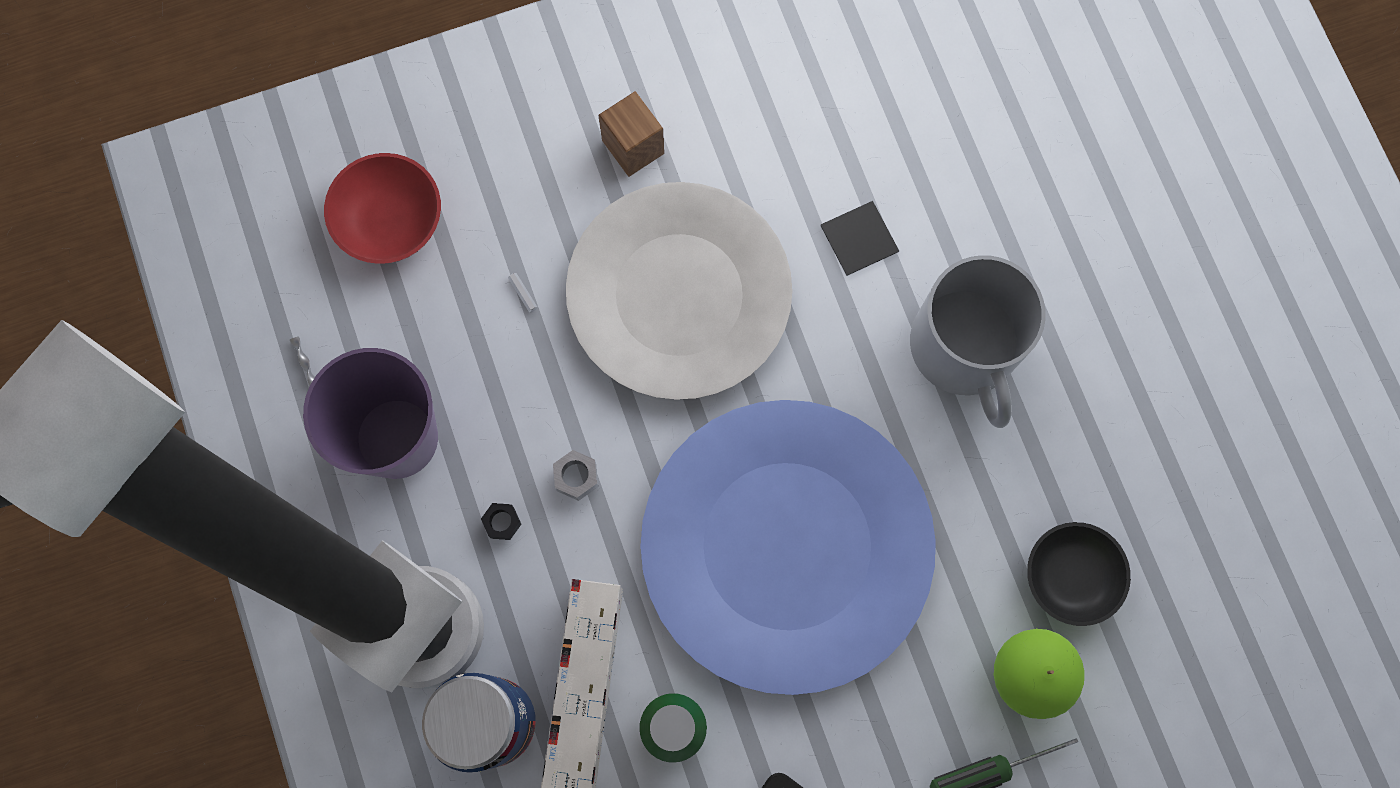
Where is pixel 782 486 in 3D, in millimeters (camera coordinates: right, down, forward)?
(63, 71, 1111)

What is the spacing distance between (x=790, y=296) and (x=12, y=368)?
1.248 metres

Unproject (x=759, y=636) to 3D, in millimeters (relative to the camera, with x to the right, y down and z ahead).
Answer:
(45, 182, 1082)

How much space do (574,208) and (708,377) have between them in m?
0.179

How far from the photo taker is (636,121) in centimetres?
112.3

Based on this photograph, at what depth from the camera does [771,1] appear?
3.952 feet

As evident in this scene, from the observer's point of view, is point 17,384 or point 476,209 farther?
point 476,209

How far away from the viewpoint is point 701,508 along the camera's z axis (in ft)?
3.621

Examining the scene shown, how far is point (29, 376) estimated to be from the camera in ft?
2.087

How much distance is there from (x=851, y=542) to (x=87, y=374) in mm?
618

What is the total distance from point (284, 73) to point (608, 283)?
1055 mm

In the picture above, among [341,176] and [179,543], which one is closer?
[179,543]

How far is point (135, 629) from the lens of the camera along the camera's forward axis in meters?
1.830

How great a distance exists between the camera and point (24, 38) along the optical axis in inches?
79.04

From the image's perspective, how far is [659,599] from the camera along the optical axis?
1.081 m

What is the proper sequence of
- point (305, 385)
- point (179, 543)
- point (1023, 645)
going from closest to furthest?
point (179, 543), point (1023, 645), point (305, 385)

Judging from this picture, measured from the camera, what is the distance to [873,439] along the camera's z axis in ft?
3.638

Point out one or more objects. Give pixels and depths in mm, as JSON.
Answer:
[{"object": "plate", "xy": [679, 290], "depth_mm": 1145}]
